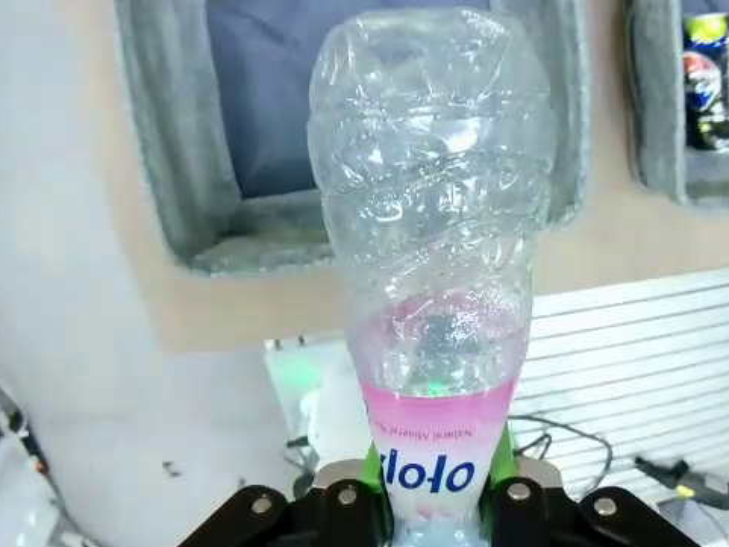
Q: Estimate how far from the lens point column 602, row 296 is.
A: Approximately 62.1 cm.
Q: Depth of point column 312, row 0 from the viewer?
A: Approximately 35.8 cm.
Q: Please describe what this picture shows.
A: A gripper holds an upside-down, clear plastic bottle with a pink and white label above a surface with grey fabric bins.
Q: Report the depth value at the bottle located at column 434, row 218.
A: Approximately 9.6 cm.
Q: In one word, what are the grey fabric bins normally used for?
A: Storage
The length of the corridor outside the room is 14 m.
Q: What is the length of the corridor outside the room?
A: The corridor outside the room is 14 m long.
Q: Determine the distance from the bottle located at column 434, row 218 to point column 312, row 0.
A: Approximately 32.4 cm.
